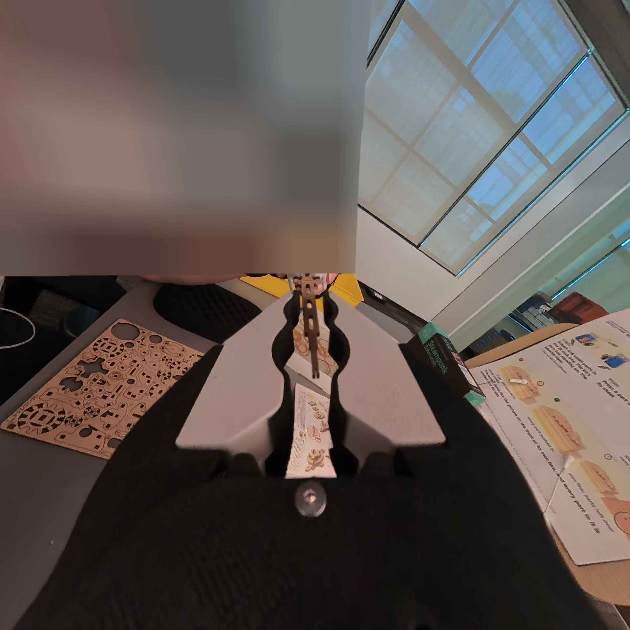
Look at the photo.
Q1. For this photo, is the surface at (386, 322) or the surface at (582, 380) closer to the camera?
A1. the surface at (582, 380)

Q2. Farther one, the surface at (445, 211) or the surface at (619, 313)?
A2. the surface at (445, 211)

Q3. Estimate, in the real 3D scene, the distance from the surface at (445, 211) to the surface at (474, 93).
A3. approx. 1024 mm

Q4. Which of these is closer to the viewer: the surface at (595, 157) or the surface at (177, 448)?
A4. the surface at (177, 448)

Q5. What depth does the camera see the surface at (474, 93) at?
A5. approx. 2397 mm

